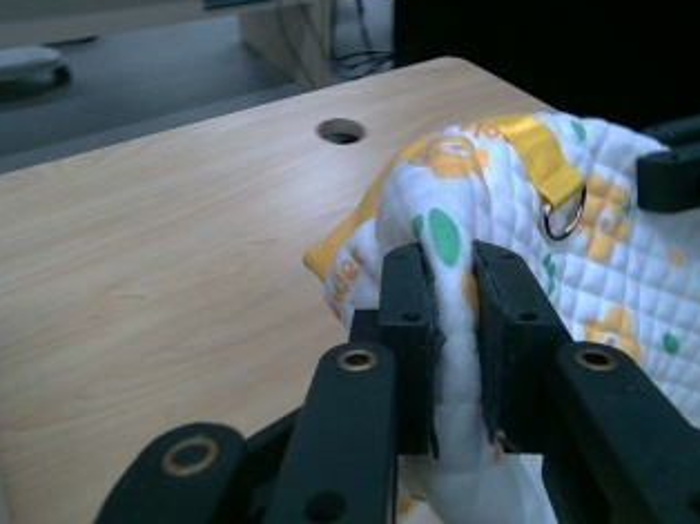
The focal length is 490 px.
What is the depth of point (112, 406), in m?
0.27
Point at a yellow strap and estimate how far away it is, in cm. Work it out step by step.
Position in the image: (558, 181)
Edges: (508, 114), (570, 196)
Apparent size = sqrt((570 - 508)^2 + (196 - 114)^2) = 103 px
Physical size: about 3.7 cm
Distance from the camera = focal length * physical size / apparent size = 490 * 3.7 / 103 = 17.6 cm
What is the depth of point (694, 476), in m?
0.05
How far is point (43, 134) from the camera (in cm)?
133.8
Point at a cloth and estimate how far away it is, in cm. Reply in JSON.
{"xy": [629, 277], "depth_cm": 18.0}
